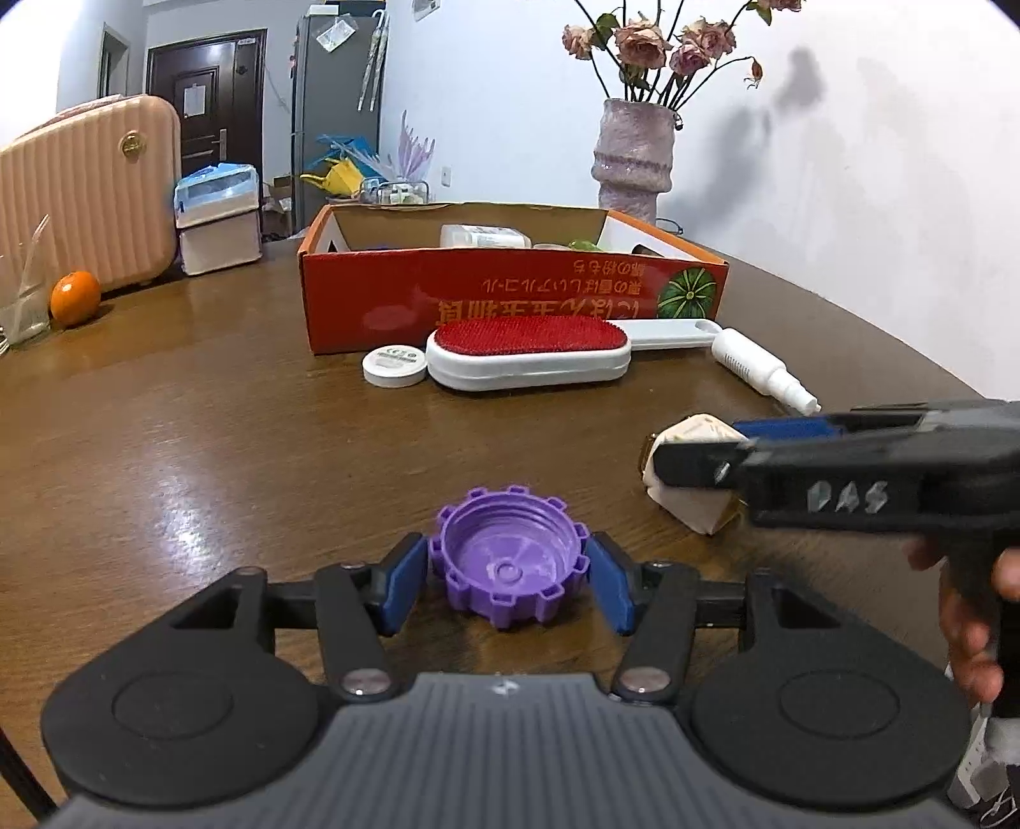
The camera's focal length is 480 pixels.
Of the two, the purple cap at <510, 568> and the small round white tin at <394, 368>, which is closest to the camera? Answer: purple cap
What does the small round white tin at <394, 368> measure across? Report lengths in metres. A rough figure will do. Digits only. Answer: 0.04
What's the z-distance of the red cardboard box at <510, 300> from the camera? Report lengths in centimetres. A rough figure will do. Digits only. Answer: 31
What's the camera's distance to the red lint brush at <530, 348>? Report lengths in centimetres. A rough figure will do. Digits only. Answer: 27
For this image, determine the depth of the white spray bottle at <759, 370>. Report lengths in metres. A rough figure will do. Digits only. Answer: 0.30
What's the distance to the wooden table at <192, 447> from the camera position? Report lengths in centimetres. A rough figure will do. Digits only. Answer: 21
